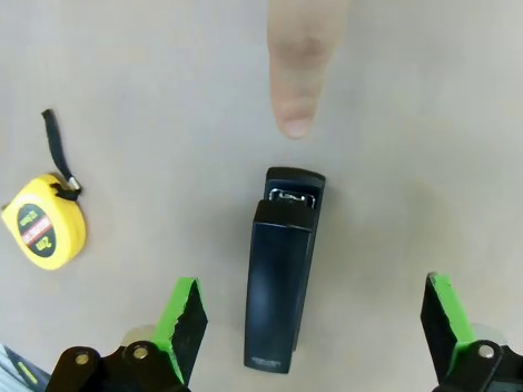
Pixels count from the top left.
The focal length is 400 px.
Quick check: width of the black desk stapler @ <285, 222> (meters)?

Around 0.028 m.

Camera-wise, the black desk stapler @ <285, 222> or the round yellow tape measure @ <43, 218>, which is closer?

The black desk stapler.

